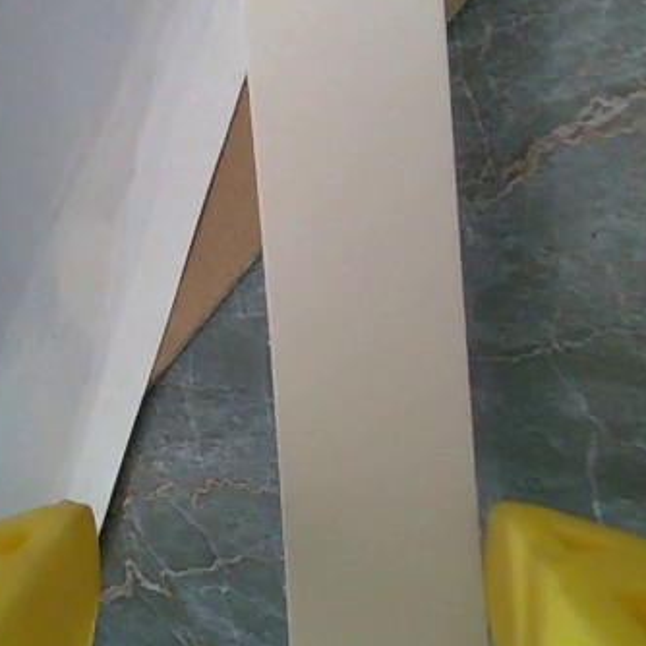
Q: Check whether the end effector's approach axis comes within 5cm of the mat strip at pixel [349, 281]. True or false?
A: true
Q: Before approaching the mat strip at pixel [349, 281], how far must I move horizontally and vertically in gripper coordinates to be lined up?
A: 0.7cm to the right and 2.9cm up
